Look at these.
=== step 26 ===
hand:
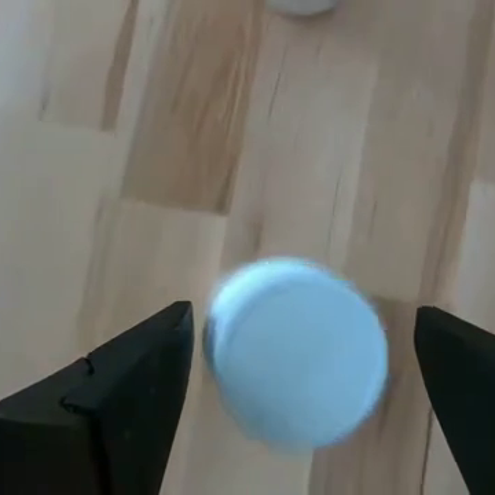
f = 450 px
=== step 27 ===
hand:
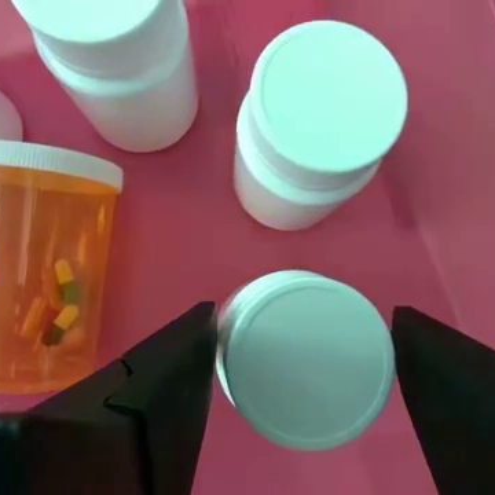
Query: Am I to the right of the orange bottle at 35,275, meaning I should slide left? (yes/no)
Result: Yes
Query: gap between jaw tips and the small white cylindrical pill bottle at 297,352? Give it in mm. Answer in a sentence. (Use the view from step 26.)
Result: The separation between the fingertips and the small white cylindrical pill bottle at 297,352 measures 22mm.
